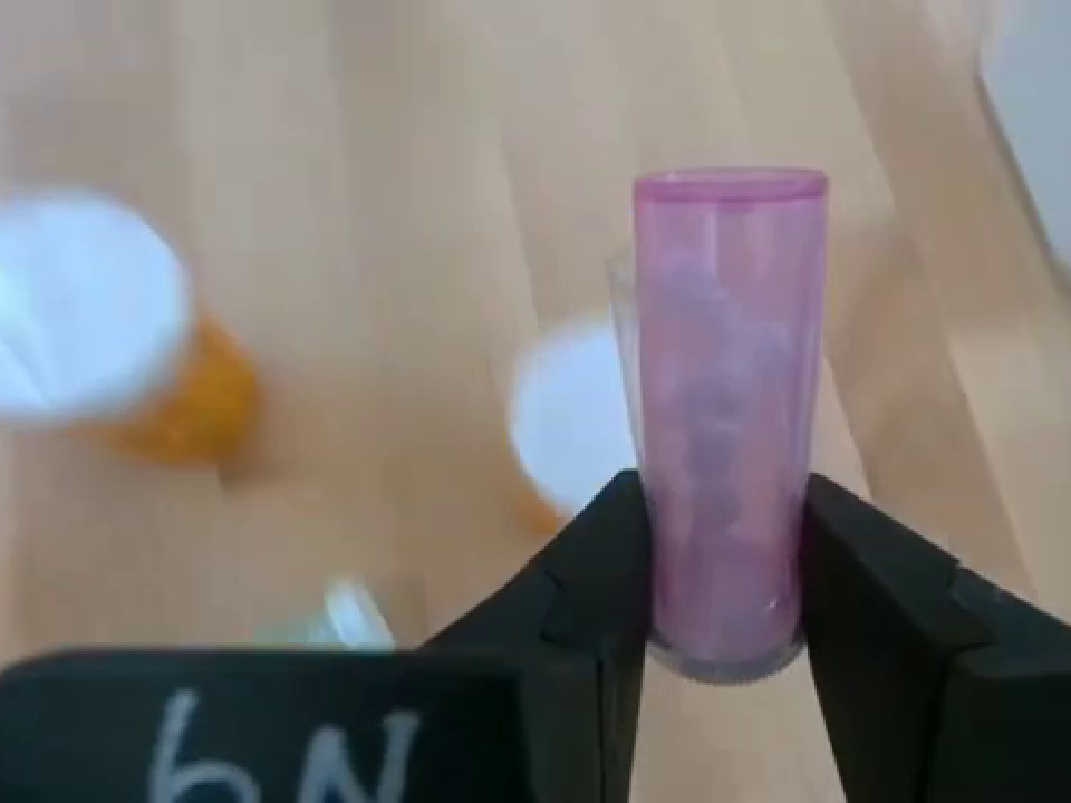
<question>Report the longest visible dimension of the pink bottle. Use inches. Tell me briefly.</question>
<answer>Somewhere around 2.5 in.</answer>
